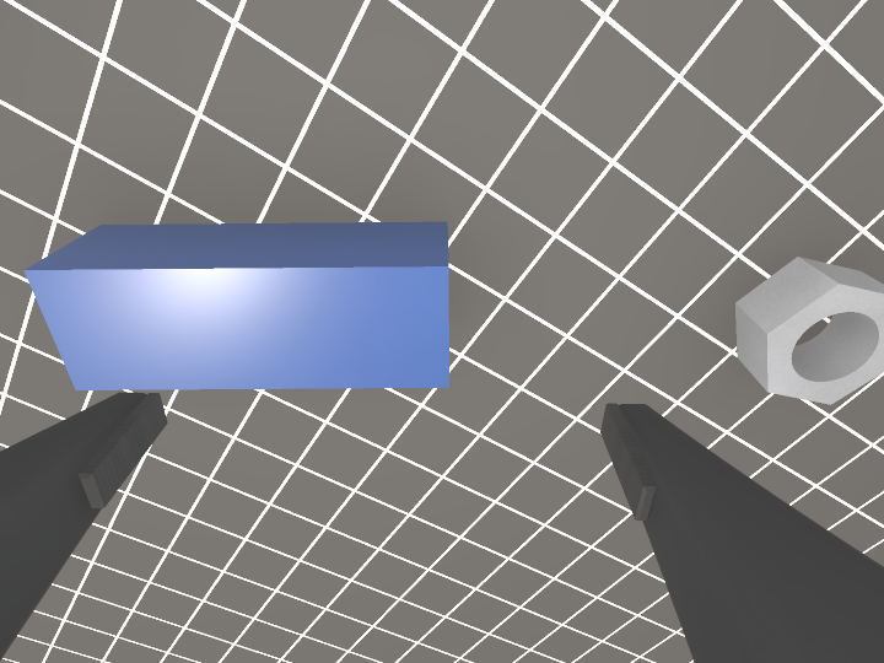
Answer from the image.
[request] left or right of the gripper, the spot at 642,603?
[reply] Should be right.
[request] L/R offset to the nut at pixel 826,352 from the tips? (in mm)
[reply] That's 136 mm right.
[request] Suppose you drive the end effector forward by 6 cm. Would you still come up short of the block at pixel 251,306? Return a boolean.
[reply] false
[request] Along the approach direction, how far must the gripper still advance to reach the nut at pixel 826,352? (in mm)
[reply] About 74 mm along the axis.
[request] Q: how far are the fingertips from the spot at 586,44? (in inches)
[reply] About 4.3 in.
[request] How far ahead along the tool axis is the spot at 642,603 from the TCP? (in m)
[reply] About 0.087 m, forward only.
